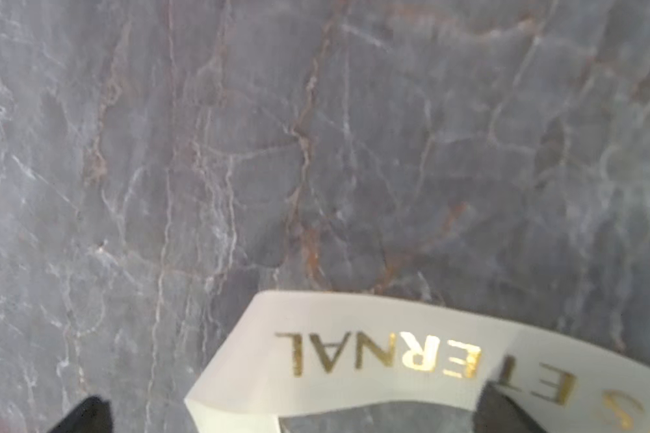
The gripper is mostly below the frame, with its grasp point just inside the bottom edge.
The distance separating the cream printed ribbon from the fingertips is 2cm.
